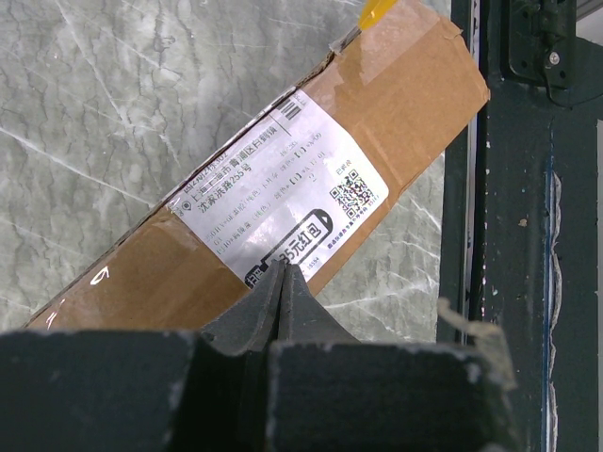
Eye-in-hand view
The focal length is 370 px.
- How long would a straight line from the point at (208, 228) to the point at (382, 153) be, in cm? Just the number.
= 8.3
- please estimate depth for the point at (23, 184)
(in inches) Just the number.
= 7.5
